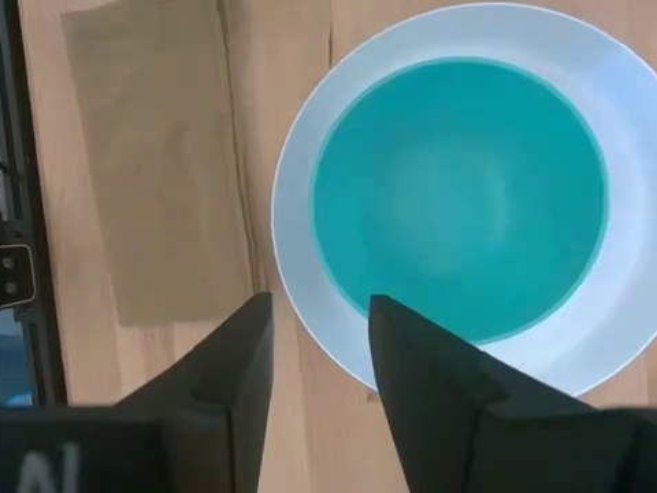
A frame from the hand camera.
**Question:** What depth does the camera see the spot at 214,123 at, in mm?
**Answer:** 307 millimeters.

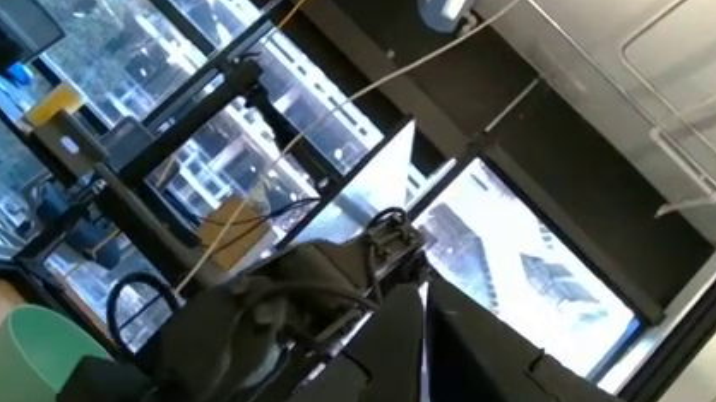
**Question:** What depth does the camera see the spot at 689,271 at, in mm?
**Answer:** 3465 millimeters.

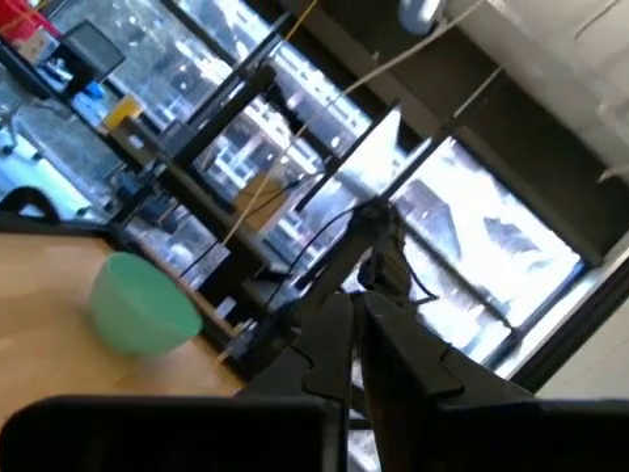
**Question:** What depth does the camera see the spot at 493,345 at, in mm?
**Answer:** 3422 millimeters.

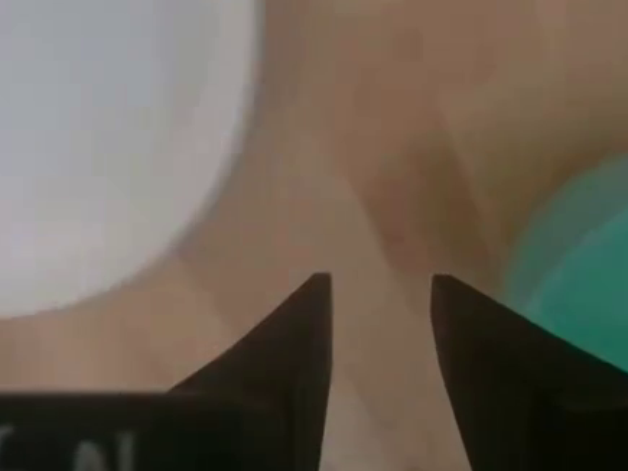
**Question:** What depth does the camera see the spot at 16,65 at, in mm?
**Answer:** 183 millimeters.

